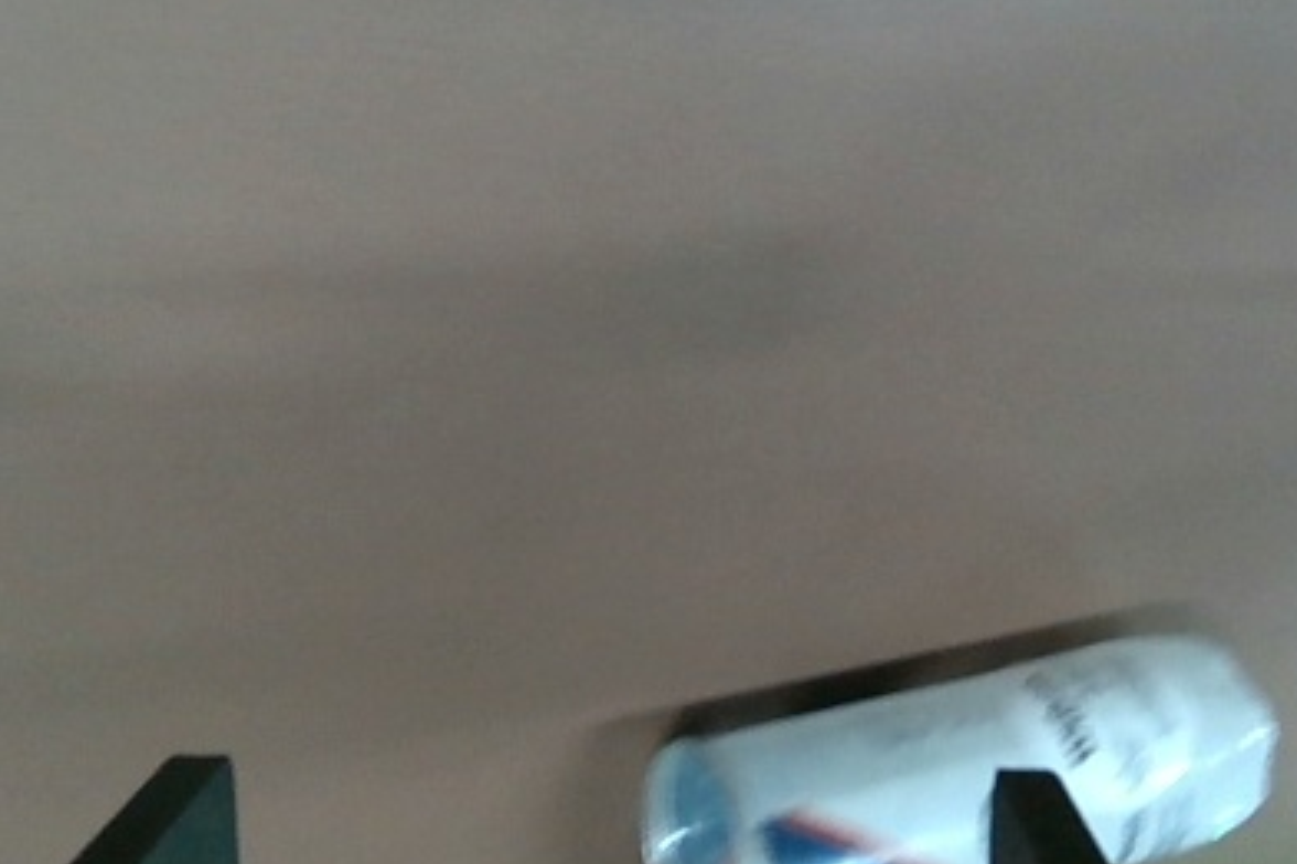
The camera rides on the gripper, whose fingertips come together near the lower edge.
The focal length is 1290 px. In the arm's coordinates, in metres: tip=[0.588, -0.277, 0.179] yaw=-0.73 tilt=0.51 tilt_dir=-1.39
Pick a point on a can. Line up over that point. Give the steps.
Can: pixel (951, 806)
Spot straight below the gripper: (353, 354)
Error right in the picture ≈ 0.149 m
Error up in the picture ≈ -0.153 m
Picture right, in the arm's axes = (cos(yaw), sin(yaw)) = (cos(-0.73), sin(-0.73)) = (0.745, -0.667)
Picture up, in the arm's axes = (-sin(yaw), cos(yaw)) = (0.667, 0.745)
Move = error right × picture right + error up × picture up = 0.149 × (0.745, -0.667) + (-0.153) × (0.667, 0.745) = (0.009, -0.213) m
Goal = tip + move = (0.588, -0.277) + (0.009, -0.213) = (0.597, -0.490) m
Length of the move = √(0.009² + (-0.213)²) = 0.213 m
Already lined up (within 0.02 m)? 0.213 ≥ 0.02, so no
